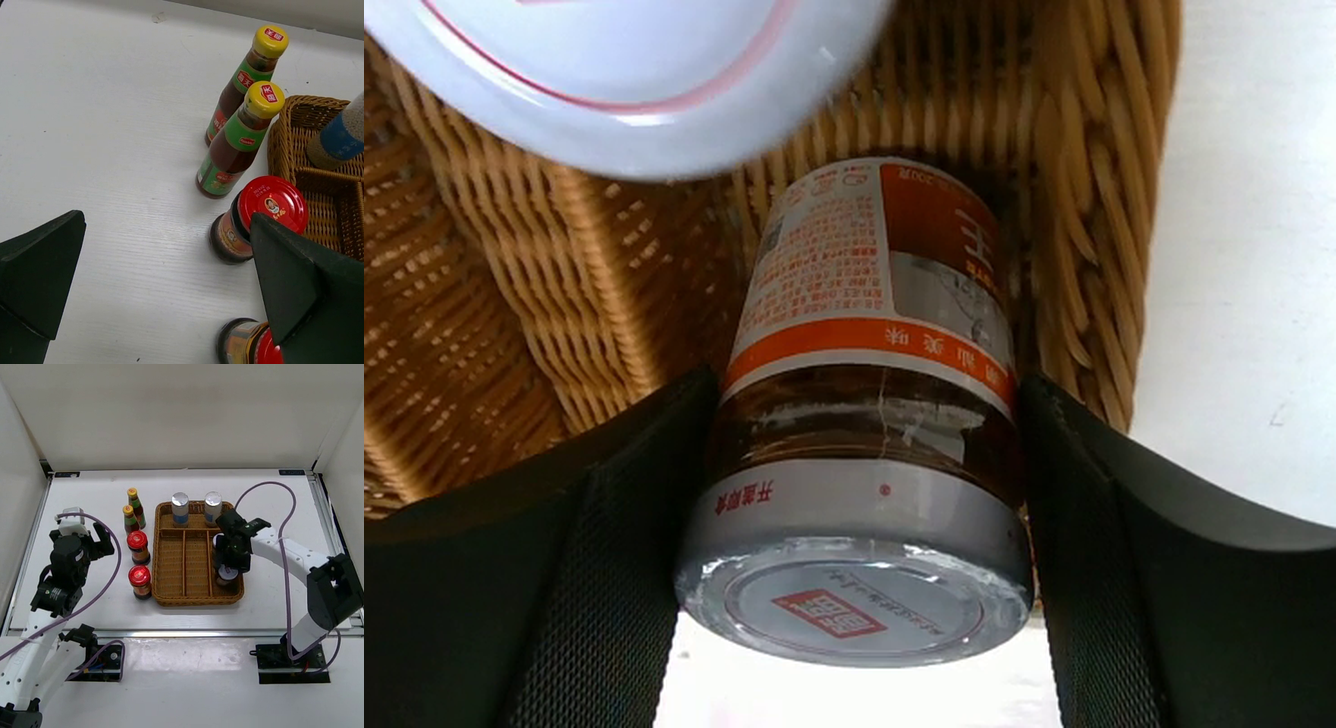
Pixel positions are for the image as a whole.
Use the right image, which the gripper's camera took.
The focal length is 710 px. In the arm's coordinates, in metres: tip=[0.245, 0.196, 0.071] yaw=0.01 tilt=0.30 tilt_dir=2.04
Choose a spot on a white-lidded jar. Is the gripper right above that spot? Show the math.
White-lidded jar: pixel (871, 314)
Going straight down, the gripper lands at: (868, 384)
Offset right in the image: about 0.003 m
Offset up in the image: about 0.028 m
Image right, in the arm's axes = (cos(yaw), sin(yaw)) = (cos(0.01), sin(0.01)) = (1.000, 0.010)
Image up, in the arm's axes = (-sin(yaw), cos(yaw)) = (-0.010, 1.000)
Move = offset right * image right + offset up * image up = 0.003 * (1.000, 0.010) + 0.028 * (-0.010, 1.000) = (0.003, 0.028) m
Goal = tip + move = (0.245, 0.196) + (0.003, 0.028) = (0.248, 0.224) m
Distance to move = sqrt(0.003^2 + 0.028^2) = 0.028 m
Lined up (within 0.02 m)? 0.028 >= 0.02, so no
